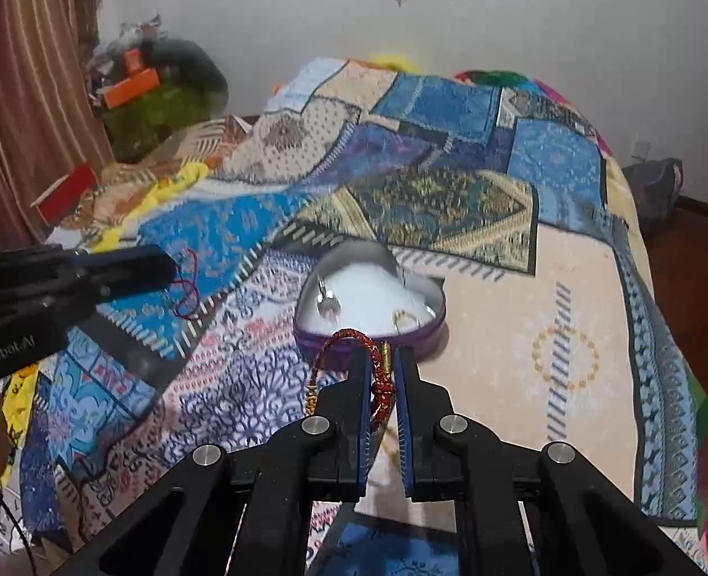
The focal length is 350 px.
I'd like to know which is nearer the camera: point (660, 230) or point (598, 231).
point (598, 231)
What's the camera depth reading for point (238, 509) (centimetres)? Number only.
6.5
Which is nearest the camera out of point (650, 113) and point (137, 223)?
point (137, 223)
